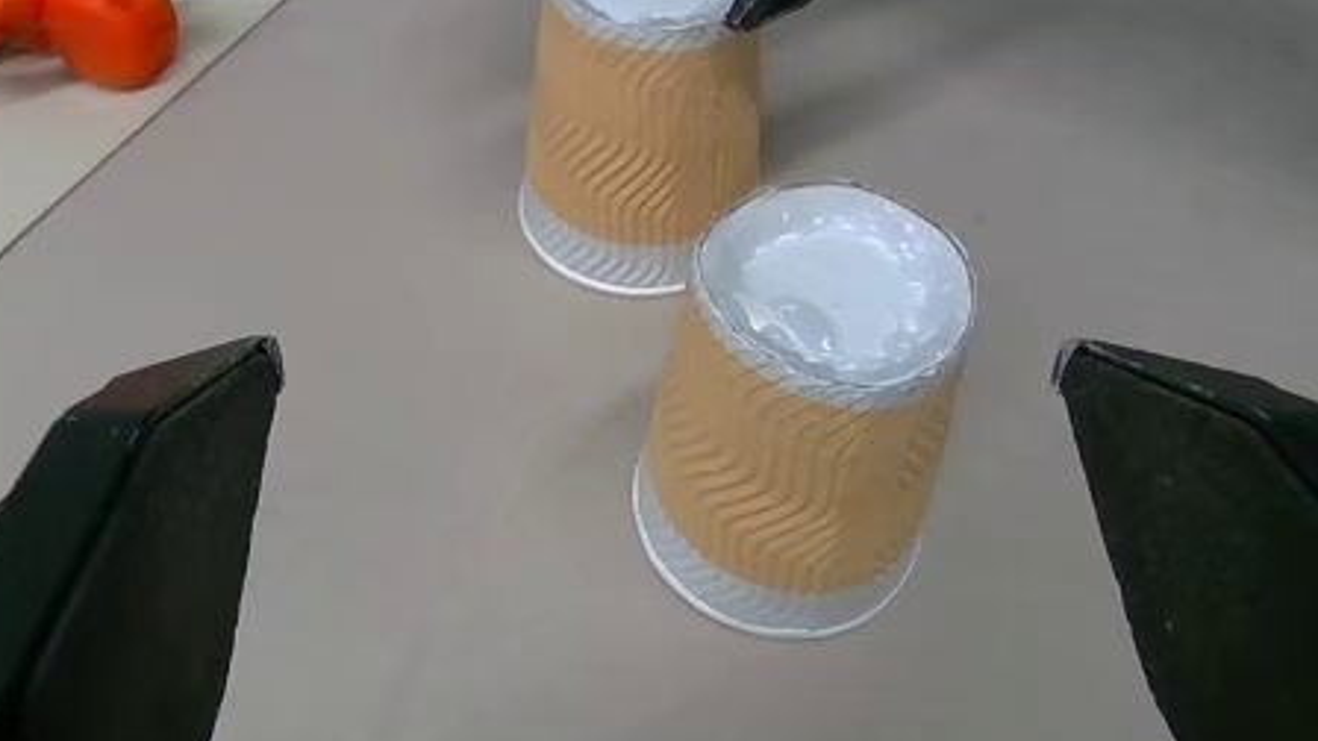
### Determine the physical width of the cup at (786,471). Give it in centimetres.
5.7 cm or so.

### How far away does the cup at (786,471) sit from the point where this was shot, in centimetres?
It's 22.2 cm away.

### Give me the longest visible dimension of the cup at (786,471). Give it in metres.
Approximately 0.100 m.

